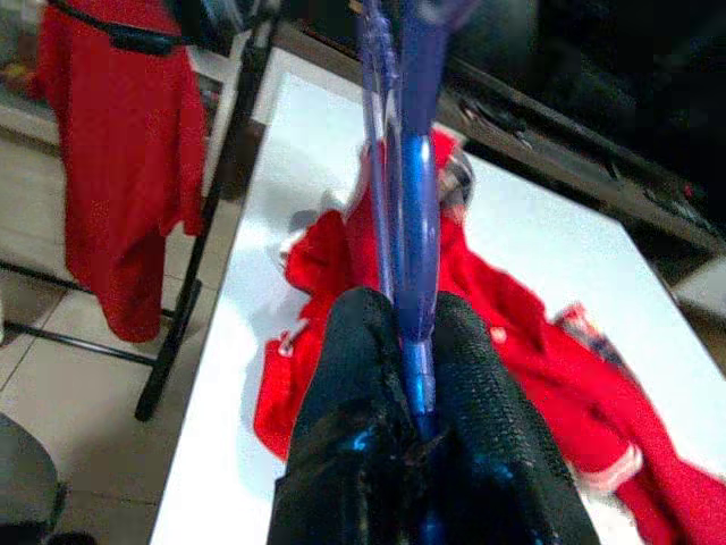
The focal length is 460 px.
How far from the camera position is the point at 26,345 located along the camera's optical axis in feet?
3.119

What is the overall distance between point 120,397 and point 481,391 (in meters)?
1.060

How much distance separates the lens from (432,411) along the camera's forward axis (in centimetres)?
6.5

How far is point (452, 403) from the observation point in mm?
63

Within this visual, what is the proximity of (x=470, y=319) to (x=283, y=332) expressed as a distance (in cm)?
29.0

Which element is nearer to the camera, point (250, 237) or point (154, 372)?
point (250, 237)

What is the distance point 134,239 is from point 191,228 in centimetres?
10.4

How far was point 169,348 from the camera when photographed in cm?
95.0

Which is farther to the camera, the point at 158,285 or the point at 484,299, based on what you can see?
the point at 158,285

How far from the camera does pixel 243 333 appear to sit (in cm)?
34.2

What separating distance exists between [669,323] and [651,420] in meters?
0.457

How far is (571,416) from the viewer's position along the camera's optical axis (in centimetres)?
28.1

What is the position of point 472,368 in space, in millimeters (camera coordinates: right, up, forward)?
(15, -14, 66)

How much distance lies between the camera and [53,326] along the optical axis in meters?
1.003

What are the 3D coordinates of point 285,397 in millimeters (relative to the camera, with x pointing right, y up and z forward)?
(-52, -85, 302)

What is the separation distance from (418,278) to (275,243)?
0.370 meters

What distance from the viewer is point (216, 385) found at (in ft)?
1.003

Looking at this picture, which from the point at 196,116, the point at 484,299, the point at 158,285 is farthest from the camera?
the point at 158,285

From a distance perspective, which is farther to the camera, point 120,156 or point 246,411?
point 120,156

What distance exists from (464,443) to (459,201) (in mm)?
309

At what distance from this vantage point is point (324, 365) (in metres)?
0.069

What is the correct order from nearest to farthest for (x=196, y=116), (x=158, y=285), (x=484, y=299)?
(x=484, y=299), (x=196, y=116), (x=158, y=285)

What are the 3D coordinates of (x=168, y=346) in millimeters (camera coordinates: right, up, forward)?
(-407, -163, 948)
